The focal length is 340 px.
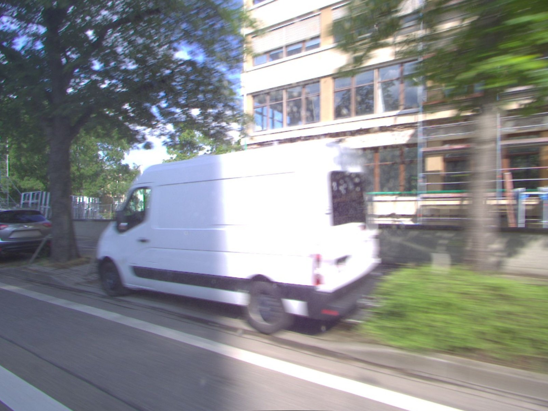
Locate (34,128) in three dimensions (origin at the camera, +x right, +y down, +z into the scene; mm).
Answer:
(-6615, -2045, 9687)

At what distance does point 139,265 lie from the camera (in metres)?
5.95

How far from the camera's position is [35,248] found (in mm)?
11997

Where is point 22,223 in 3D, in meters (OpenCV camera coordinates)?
(-8.35, 0.60, 11.61)

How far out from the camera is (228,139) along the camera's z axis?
9785 mm

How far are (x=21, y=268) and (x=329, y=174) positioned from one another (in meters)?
8.67

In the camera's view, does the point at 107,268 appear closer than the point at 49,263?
Yes

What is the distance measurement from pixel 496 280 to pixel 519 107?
14.0 ft

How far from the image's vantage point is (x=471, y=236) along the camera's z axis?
7.28 meters

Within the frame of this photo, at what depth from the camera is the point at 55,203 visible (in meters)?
10.0

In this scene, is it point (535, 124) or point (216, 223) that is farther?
point (535, 124)

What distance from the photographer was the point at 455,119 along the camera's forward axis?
4.25 metres

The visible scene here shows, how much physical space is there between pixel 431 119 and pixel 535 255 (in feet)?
15.2

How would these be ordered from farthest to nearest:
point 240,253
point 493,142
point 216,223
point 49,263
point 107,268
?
point 493,142, point 49,263, point 107,268, point 216,223, point 240,253

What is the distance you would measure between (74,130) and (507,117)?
9686 mm

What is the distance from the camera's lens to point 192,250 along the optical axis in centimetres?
515

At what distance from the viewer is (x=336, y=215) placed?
5.73 meters

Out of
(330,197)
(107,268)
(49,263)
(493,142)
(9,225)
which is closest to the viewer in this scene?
(330,197)

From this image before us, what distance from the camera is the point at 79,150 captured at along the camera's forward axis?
132 feet

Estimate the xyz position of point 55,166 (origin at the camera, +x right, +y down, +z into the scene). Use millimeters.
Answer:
(-6246, -1073, 9999)

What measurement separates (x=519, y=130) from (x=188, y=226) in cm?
1529

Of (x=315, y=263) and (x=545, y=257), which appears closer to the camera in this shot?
(x=315, y=263)

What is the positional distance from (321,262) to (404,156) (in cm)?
1581
